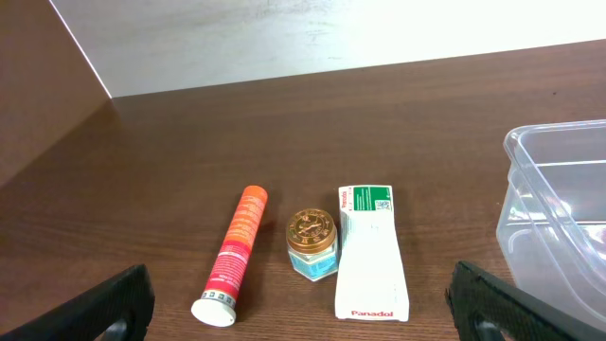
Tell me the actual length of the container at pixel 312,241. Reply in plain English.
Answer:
The actual length of the container at pixel 312,241 is close to 6.1 cm.
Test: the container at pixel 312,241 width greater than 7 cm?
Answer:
Nope.
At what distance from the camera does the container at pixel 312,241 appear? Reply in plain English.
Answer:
The camera sees the container at pixel 312,241 at a depth of 23.6 cm.
